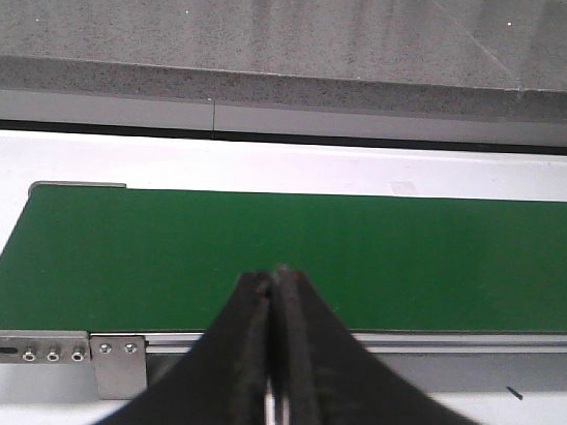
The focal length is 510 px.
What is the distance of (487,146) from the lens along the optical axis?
0.684 meters

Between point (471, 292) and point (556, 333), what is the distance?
6.0 centimetres

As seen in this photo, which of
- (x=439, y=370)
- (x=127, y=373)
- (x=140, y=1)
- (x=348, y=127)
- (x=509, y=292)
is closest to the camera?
(x=127, y=373)

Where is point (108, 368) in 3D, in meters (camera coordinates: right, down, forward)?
(-0.116, 0.103, 0.338)

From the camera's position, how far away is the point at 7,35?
581 millimetres

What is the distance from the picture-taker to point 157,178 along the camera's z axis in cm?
56.4

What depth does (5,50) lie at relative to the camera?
55.2 cm

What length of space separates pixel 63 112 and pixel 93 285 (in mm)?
334

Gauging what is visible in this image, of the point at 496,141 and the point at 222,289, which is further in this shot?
the point at 496,141

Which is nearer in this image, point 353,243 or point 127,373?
point 127,373

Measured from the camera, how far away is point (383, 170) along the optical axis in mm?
628

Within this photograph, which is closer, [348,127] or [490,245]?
[490,245]

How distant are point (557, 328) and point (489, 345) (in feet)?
0.164

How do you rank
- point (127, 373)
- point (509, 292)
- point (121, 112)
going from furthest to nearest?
point (121, 112) → point (509, 292) → point (127, 373)

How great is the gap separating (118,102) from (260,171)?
0.189 metres

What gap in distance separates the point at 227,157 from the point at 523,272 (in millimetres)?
344

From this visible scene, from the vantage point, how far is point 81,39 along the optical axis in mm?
597

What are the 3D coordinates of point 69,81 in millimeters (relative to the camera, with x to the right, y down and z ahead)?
(-244, -150, 570)

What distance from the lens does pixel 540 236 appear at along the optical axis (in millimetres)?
447

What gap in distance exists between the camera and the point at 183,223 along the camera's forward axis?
1.343 ft

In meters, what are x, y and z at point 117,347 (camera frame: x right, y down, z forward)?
(-0.106, 0.086, 0.326)

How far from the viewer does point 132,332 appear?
0.324 m

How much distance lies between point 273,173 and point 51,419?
343 millimetres
